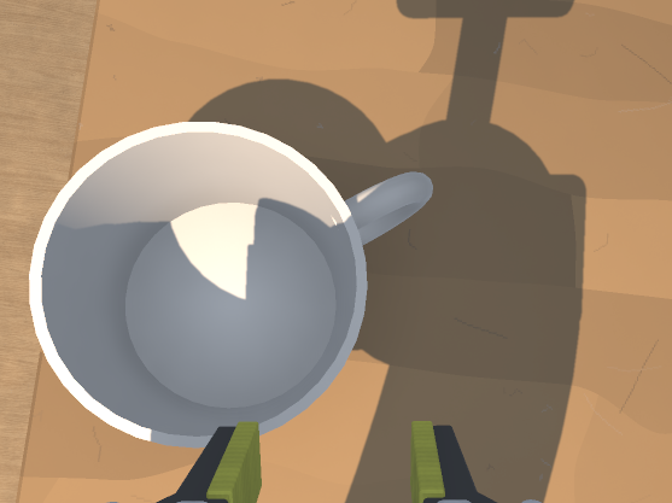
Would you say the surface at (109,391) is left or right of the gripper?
left
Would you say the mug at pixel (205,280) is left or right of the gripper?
left
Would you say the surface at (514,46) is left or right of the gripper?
right
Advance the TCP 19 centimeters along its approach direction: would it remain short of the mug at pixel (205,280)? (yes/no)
No.
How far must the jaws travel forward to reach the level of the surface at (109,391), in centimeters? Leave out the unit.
2.9
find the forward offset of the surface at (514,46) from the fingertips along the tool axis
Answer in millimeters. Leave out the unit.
167
